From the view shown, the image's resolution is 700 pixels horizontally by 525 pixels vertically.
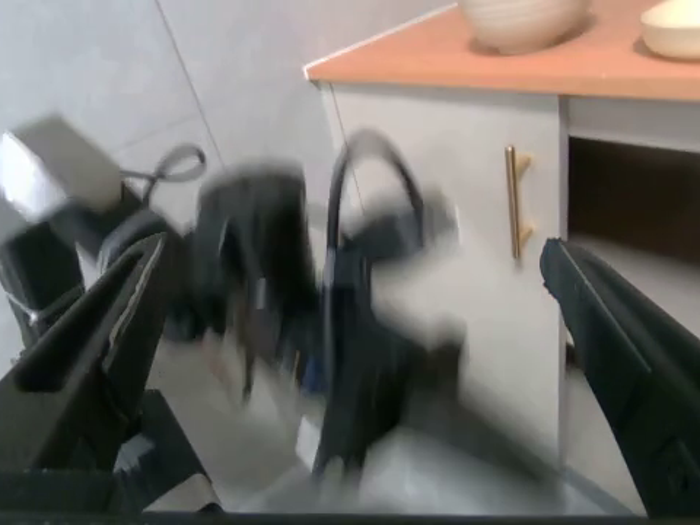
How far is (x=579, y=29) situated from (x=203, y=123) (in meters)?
0.500

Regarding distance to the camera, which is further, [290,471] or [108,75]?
[290,471]

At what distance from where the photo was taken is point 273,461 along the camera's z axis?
105.8cm

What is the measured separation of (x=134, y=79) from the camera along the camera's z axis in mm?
634

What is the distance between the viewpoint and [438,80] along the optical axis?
1.807 ft

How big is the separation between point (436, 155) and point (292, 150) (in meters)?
0.273

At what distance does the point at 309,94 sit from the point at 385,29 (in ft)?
0.574

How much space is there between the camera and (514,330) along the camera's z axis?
737mm

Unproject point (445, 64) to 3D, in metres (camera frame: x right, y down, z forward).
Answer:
(0.109, -0.228, 0.556)

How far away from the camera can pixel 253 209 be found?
9.65 inches

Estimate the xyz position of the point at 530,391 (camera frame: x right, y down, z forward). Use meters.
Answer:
(0.296, 0.213, 0.802)

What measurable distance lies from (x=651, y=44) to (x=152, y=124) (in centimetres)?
59.0

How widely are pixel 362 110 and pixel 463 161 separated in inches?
7.24

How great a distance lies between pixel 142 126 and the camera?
0.658 m

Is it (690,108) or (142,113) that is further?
(142,113)

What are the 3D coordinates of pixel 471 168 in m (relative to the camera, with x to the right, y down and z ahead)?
(0.148, -0.115, 0.593)

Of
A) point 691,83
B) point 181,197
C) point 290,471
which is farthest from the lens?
point 290,471

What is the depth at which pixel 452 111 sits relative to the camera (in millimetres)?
563

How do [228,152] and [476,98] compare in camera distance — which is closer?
[476,98]

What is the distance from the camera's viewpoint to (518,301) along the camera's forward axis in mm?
690

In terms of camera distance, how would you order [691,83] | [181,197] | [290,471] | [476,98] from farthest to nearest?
[290,471]
[181,197]
[476,98]
[691,83]

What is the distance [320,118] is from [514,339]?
0.474 meters

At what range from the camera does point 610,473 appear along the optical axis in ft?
2.507
